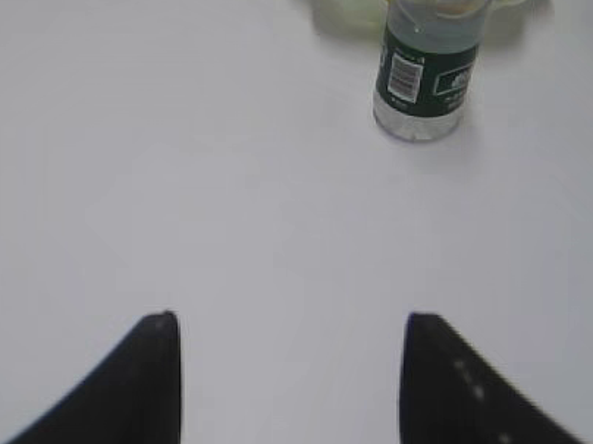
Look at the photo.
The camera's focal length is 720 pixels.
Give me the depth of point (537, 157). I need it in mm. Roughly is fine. About 474 millimeters
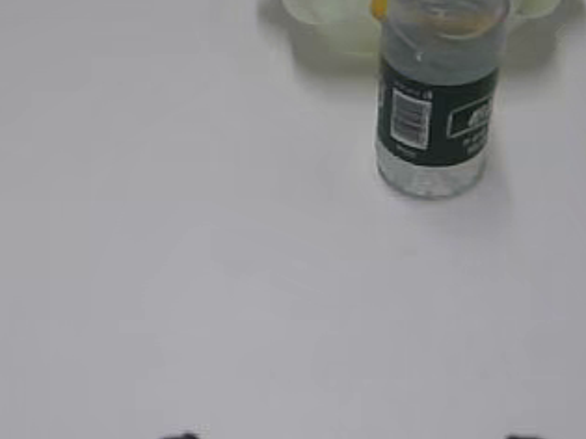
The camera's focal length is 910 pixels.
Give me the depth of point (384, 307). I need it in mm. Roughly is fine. About 430 millimeters
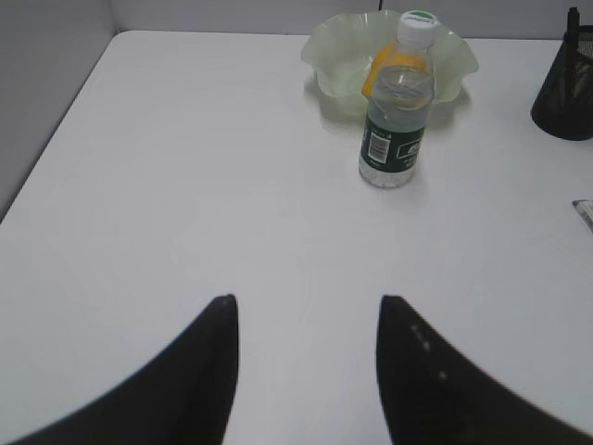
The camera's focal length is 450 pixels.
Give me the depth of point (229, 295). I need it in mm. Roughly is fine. About 392 millimeters
